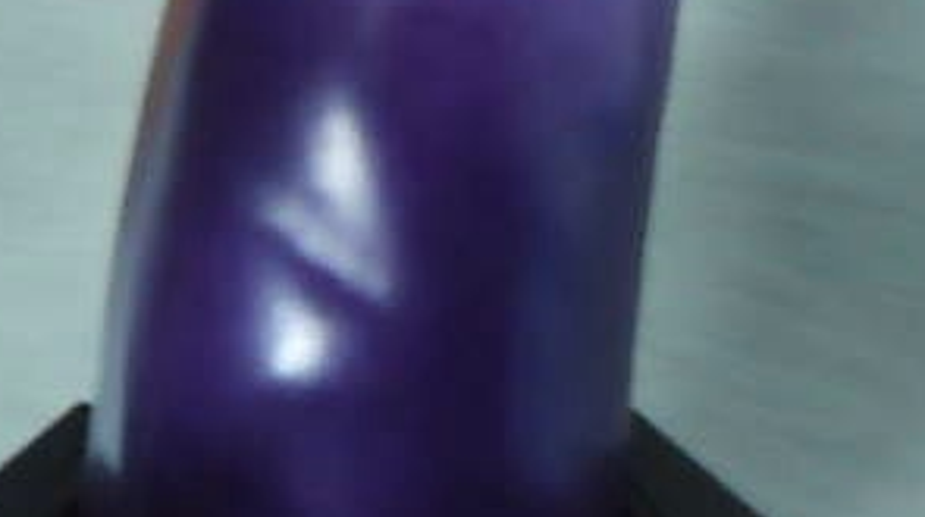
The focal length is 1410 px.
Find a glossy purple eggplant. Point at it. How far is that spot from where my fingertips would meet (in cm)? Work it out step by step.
Where the fingertips would meet: at (340, 441), depth ≈ 12.3 cm
Glossy purple eggplant: at (399, 170), depth ≈ 8.0 cm
Forward = object depth - fingertip depth = 8.0 - 12.3 = -4.3 cm
Right of the fingertips ≈ 0.3 cm
Down from the fingertips ≈ -2.6 cm
Straight-line distance = sqrt(forward^2 + right^2 + down^2) = sqrt((-4.3)^2 + 0.3^2 + (-2.6)^2) = 5.0 cm
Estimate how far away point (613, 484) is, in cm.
9.1
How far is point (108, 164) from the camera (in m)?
0.30
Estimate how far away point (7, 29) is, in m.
0.31
